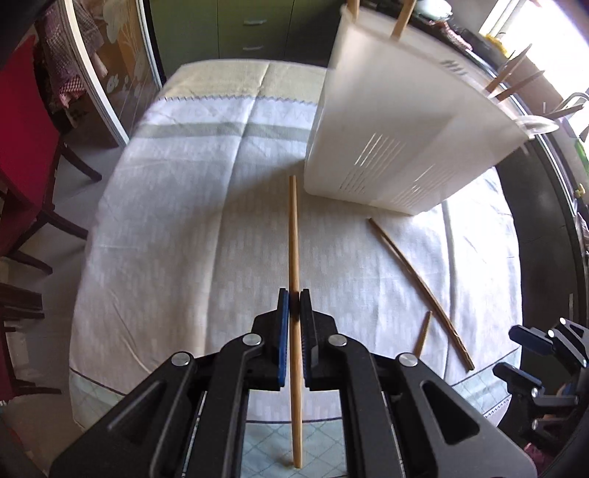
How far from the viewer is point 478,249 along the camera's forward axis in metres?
0.224

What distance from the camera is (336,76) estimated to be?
9.2 cm

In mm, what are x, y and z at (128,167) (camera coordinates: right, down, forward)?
(-181, -81, 191)

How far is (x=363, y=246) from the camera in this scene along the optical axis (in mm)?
200

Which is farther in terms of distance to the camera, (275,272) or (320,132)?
(275,272)

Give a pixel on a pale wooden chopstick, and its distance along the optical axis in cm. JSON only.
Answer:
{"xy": [293, 235], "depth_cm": 13.6}

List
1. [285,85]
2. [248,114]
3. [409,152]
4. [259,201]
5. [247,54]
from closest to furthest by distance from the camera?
[409,152], [259,201], [248,114], [285,85], [247,54]

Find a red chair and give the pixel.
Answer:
(22,129)

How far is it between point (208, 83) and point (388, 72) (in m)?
0.274

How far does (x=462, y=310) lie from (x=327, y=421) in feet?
0.613

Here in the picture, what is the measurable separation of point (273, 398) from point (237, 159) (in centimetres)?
22.1

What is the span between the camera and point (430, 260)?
0.207m

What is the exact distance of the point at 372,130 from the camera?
4.61 inches

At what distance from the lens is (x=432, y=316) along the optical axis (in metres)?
0.190

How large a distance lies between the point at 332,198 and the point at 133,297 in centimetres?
20.4

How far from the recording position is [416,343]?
7.05 inches

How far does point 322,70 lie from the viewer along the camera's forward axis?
28.4cm

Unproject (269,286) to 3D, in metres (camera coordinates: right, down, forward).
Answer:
(-0.019, 0.037, 0.179)

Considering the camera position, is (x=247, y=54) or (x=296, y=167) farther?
(x=247, y=54)
